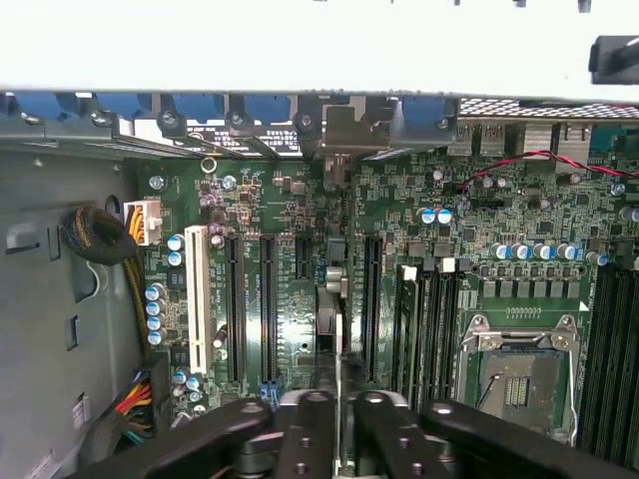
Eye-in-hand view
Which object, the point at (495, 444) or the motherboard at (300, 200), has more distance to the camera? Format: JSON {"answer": "motherboard at (300, 200)"}
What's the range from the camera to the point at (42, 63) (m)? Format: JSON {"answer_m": 0.074}
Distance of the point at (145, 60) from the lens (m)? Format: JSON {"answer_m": 0.074}
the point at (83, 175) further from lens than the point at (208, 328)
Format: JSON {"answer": false}
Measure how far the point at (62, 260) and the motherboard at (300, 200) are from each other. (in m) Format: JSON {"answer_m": 0.121}
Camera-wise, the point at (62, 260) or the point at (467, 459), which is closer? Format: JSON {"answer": "point at (467, 459)"}
